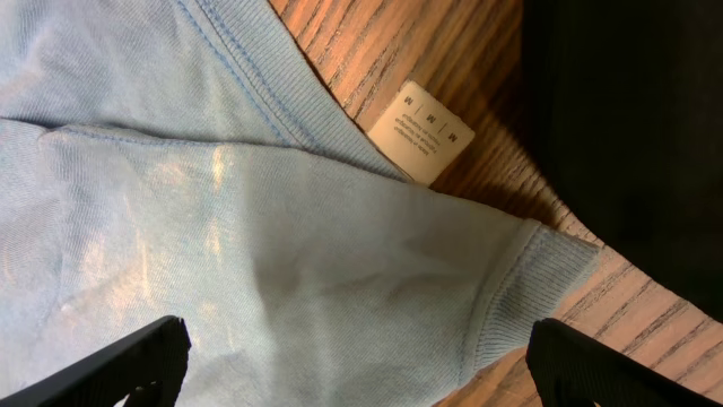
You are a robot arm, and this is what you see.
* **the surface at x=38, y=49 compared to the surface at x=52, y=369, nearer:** the surface at x=38, y=49
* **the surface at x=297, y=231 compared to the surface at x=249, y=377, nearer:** the surface at x=297, y=231
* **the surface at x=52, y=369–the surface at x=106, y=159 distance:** 11.7 cm
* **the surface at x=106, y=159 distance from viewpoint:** 13.3 cm
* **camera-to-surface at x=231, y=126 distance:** 12.2 cm
